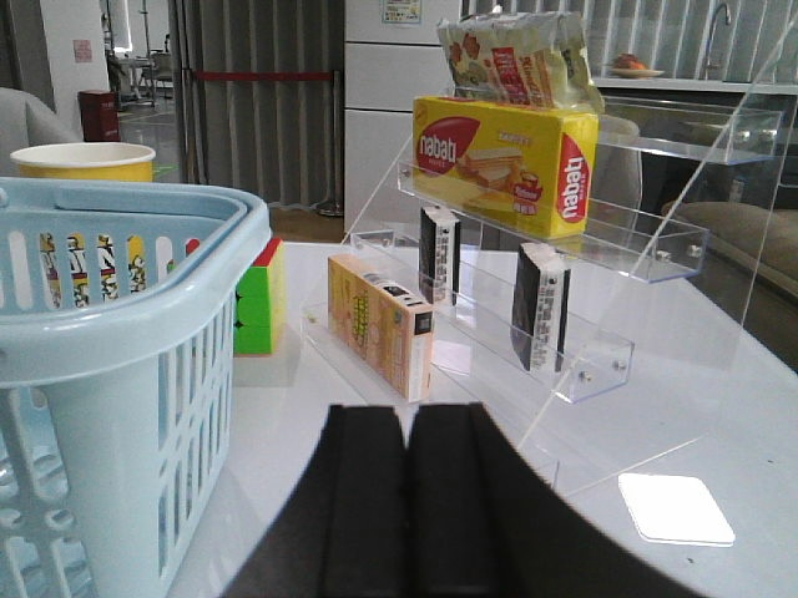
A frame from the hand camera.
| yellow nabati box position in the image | (504, 162) |
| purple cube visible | NO. |
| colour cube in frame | YES. |
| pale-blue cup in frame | NO. |
